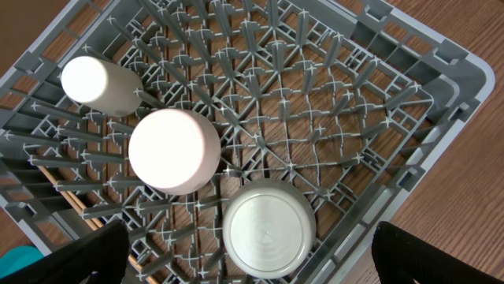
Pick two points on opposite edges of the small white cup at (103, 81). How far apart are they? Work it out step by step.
True span ≈ 6.2 cm
Opposite edges: (93, 108), (110, 63)
Apparent span = √((110 - 93)² + (108 - 63)²) = 48 px
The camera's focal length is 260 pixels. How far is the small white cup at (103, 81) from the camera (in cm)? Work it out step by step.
Distance from the camera = focal length · true span / apparent span = 260 · 6.2 / 48 = 33.6 cm
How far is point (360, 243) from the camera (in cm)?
26.5
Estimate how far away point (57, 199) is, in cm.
38.4
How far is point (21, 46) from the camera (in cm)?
43.5
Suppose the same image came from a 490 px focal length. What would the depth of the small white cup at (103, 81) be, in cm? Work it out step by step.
Distance from the camera = focal length · true span / apparent span = 490 · 6.2 / 48 = 63.3 cm
